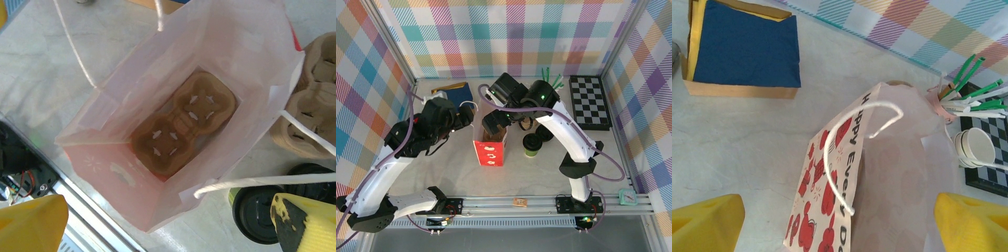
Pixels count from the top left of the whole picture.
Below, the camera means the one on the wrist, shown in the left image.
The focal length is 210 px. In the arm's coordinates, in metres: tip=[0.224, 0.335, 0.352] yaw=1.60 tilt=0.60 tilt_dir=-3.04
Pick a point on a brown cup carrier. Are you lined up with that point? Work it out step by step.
Brown cup carrier: pixel (181, 123)
Where the gripper would land if lowered vertically: (176, 167)
Error right in the image ≈ 0.011 m
Error up in the image ≈ 0.085 m
Image right, in the arm's axes = (cos(yaw), sin(yaw)) = (cos(1.60), sin(1.60)) = (-0.029, 1.000)
Image up, in the arm's axes = (-sin(yaw), cos(yaw)) = (-1.000, -0.029)
Move = error right × image right + error up × image up = 0.011 × (-0.029, 1.000) + 0.085 × (-1.000, -0.029) = (-0.085, 0.009) m
Target = tip + move = (0.224, 0.335) + (-0.085, 0.009) = (0.139, 0.344) m
Length of the move = √((-0.085)² + 0.009²) = 0.085 m
Lined up (within 0.02 m)? 0.085 ≥ 0.02, so no
